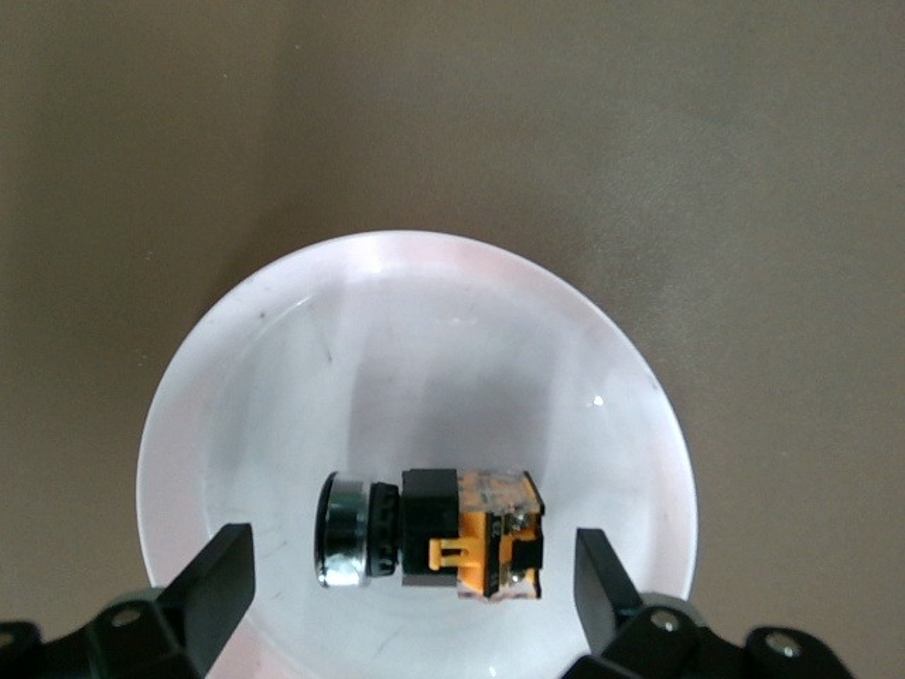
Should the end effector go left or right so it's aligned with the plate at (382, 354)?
left
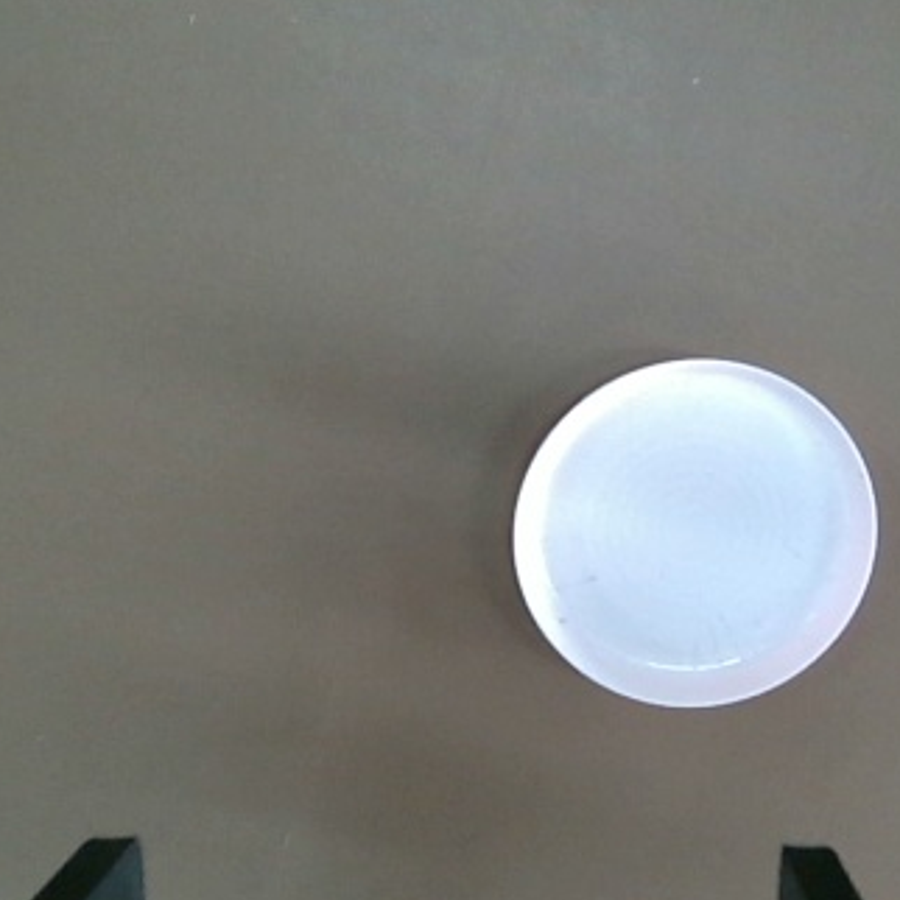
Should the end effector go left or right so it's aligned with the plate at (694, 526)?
right
